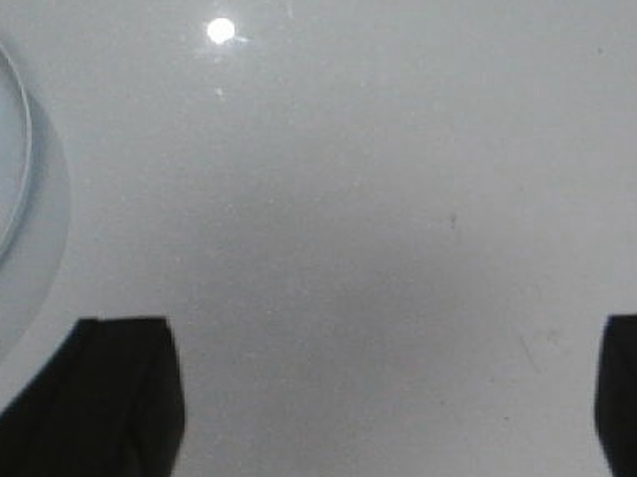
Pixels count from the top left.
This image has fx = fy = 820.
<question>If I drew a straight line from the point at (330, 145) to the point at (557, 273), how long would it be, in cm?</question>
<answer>approx. 11.2 cm</answer>
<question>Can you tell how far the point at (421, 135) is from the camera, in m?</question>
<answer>approx. 0.359 m</answer>
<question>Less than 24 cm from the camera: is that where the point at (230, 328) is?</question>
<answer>no</answer>
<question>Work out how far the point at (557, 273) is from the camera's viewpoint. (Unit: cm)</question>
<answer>approx. 33.7 cm</answer>
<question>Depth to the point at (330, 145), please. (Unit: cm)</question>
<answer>approx. 36.3 cm</answer>
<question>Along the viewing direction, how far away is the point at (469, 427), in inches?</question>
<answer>approx. 12.8 in</answer>
